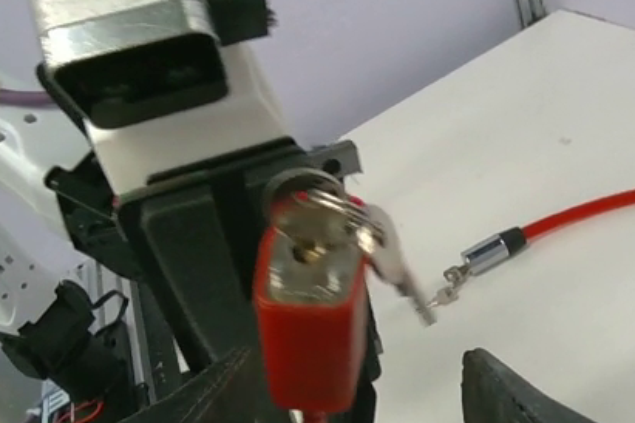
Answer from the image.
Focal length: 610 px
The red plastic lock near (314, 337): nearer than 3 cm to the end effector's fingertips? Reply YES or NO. NO
